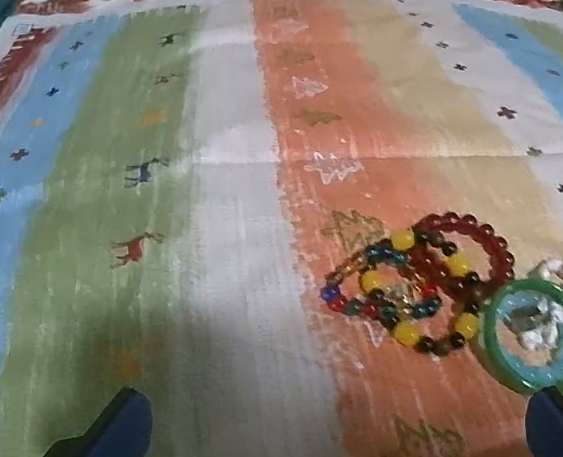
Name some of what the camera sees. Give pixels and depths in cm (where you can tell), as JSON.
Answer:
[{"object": "red bead bracelet", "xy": [470, 238]}, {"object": "green bangle", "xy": [537, 333]}, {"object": "striped blanket", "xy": [211, 295], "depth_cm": 26.0}]

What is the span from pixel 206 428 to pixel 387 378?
9.5 centimetres

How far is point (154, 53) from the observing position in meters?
0.495

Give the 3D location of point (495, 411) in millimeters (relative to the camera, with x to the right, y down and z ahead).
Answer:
(110, 94, 206)

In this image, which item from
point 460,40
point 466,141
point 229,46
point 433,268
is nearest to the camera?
point 433,268

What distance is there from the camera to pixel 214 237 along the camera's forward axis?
0.294m

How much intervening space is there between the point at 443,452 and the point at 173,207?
0.753ft

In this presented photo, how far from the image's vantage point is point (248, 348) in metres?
0.235

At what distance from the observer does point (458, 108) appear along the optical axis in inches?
16.51

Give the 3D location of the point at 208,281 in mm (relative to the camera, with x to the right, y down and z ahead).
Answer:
(-43, 31, 268)

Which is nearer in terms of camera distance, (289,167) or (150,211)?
(150,211)

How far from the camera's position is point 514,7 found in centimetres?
69.0

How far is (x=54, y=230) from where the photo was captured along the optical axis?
0.301m

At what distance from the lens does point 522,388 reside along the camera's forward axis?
21.1cm

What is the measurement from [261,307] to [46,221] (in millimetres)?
177

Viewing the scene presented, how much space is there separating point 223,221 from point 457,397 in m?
0.181

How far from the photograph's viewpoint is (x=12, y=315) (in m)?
0.250

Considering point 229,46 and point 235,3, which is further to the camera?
point 235,3
